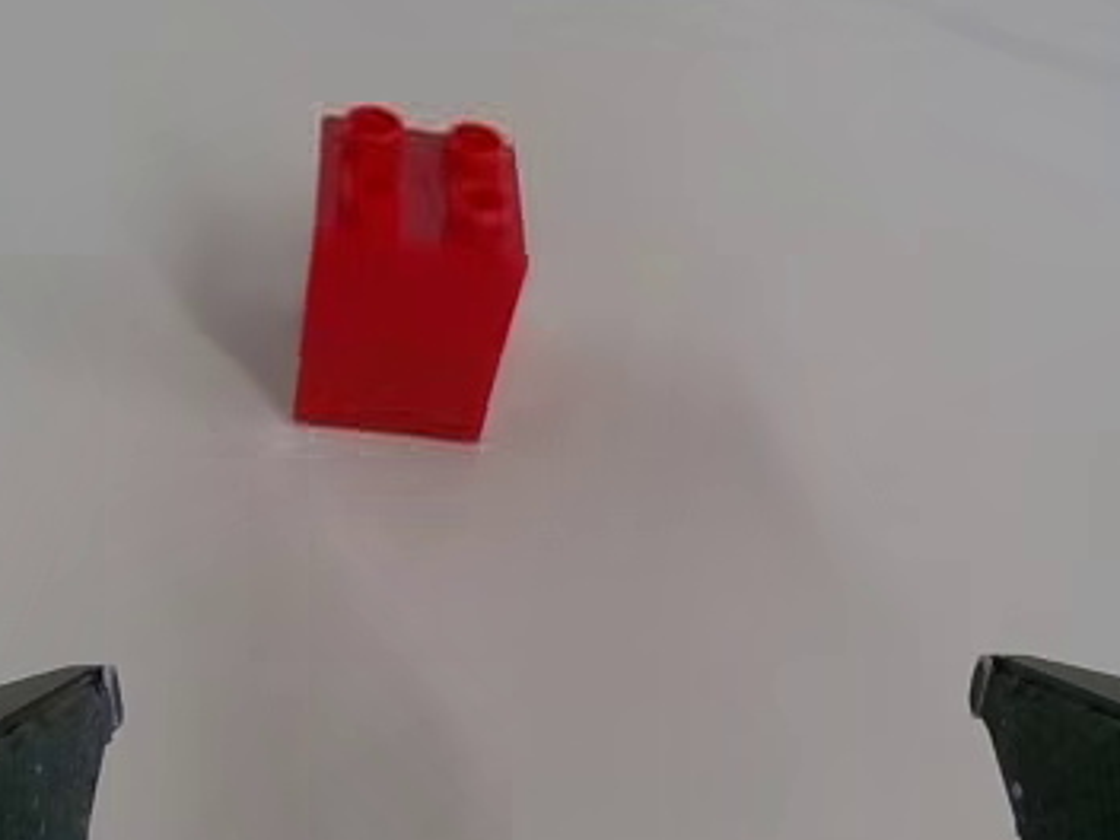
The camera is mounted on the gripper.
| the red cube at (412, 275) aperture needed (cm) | 3.1 |
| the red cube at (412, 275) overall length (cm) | 4.8 |
